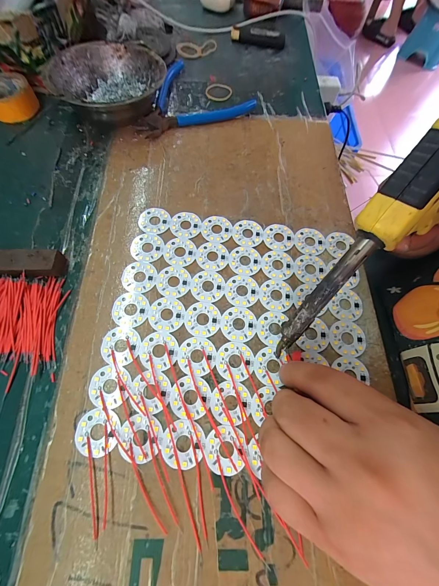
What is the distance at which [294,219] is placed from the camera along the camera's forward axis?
26.0 cm

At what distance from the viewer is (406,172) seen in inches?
5.83

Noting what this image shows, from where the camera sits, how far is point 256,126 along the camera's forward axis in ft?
1.02

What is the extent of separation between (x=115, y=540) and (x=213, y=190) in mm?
291

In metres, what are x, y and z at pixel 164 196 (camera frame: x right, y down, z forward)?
(-0.057, -0.100, 0.262)

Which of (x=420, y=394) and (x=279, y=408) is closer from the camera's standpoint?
(x=279, y=408)

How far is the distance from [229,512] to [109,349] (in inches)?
5.57

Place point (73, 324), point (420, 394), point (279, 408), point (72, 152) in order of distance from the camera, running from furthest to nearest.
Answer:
point (72, 152) > point (73, 324) > point (420, 394) > point (279, 408)

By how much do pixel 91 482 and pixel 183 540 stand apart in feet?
0.23

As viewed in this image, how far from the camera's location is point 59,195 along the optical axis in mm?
260

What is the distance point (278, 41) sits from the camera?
1.235 ft

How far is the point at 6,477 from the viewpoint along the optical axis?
6.75 inches

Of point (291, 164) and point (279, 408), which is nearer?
point (279, 408)

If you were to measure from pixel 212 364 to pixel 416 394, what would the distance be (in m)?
0.15

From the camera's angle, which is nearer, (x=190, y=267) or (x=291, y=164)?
(x=190, y=267)

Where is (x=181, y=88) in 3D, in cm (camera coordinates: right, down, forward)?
(-5.1, -27.2, 33.7)

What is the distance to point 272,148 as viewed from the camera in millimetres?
297

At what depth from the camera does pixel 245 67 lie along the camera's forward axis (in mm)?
359

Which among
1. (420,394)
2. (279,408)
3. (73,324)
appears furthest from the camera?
(73,324)

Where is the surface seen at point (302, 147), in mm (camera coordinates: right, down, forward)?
(100, -173, 302)

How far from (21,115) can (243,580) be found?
47.5cm

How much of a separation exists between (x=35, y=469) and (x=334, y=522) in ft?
0.62

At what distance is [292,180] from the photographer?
27.8 centimetres
